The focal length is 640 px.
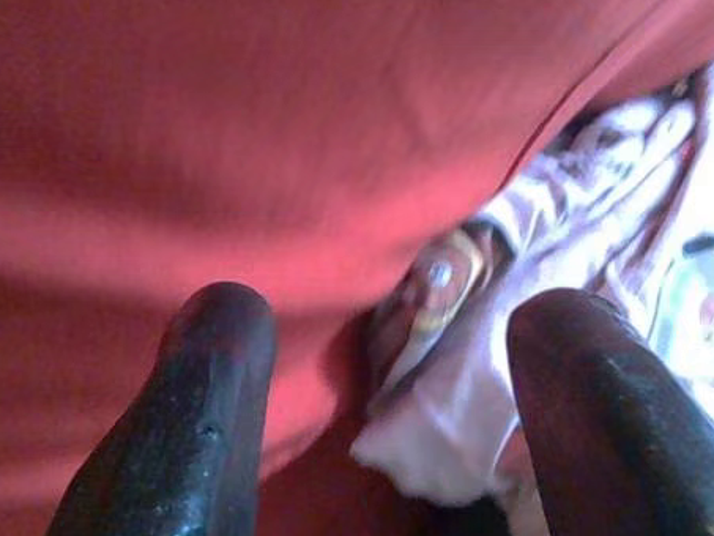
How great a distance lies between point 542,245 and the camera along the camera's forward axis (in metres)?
0.392

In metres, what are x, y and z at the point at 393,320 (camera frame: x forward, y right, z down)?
(0.354, 0.019, 0.030)

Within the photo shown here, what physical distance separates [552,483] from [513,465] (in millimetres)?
311

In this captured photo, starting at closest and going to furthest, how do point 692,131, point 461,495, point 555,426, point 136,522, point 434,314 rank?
point 136,522 → point 555,426 → point 434,314 → point 461,495 → point 692,131

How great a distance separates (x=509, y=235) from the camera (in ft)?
1.225

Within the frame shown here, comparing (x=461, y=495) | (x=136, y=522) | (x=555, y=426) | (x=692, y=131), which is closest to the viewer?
(x=136, y=522)

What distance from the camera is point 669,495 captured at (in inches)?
2.38

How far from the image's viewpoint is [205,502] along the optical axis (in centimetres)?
5.9

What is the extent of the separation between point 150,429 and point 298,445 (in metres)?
0.281

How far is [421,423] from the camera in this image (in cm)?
36.0

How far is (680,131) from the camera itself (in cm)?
49.1

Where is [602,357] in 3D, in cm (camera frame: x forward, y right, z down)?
(7.9, 3.0, 1.1)

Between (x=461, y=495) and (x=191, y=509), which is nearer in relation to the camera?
(x=191, y=509)

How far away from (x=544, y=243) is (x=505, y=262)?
0.032 metres

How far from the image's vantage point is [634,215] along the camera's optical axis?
0.416m

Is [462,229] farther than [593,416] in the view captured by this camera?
Yes

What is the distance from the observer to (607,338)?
0.274ft

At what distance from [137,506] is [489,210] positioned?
32.8 cm

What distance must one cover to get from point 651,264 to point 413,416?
6.99 inches

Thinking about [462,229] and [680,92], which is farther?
[680,92]

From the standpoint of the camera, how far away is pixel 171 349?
0.080m

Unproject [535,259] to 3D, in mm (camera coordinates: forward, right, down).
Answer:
(389, 107, -5)

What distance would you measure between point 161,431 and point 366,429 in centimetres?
32.5
